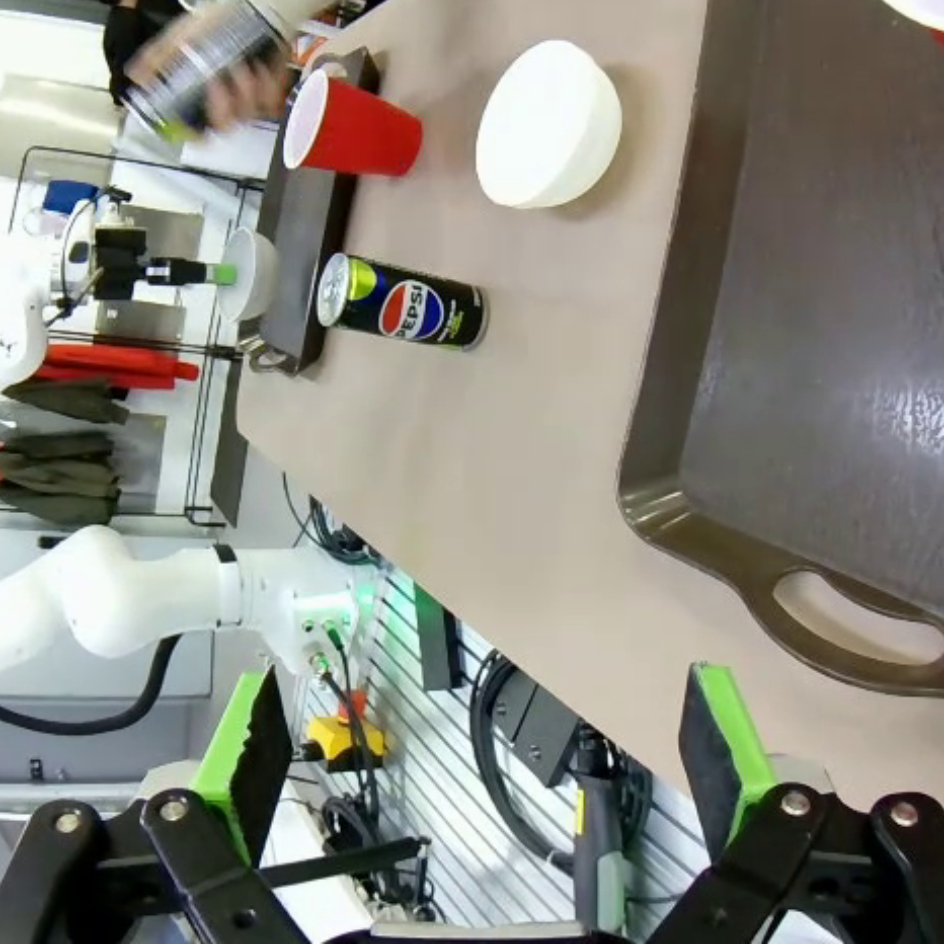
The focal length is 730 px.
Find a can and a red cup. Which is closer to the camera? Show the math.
Can: pixel (363, 294), depth ≈ 47.5 cm
Red cup: pixel (345, 128), depth ≈ 59.1 cm
Depths: 47.5 < 59.1
Closer: can
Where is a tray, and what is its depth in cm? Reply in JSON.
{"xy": [876, 402], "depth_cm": 27.6}
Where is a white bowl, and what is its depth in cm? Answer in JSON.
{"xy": [552, 118], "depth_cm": 39.8}
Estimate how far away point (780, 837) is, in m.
0.081
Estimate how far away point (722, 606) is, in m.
0.344
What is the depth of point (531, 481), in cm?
47.6
